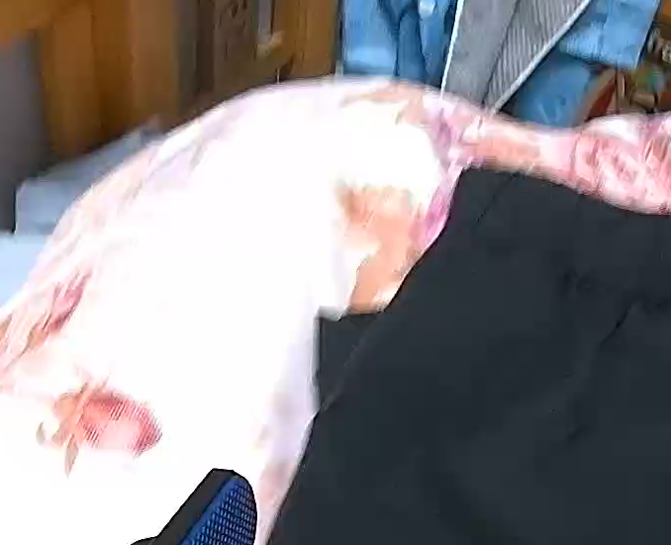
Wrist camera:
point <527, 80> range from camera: 75 centimeters.
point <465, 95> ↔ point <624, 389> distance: 68 centimeters.
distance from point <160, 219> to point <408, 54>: 59 centimeters.
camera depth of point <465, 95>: 76 centimeters.
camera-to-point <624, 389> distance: 14 centimeters.
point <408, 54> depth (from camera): 79 centimeters.
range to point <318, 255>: 27 centimeters.
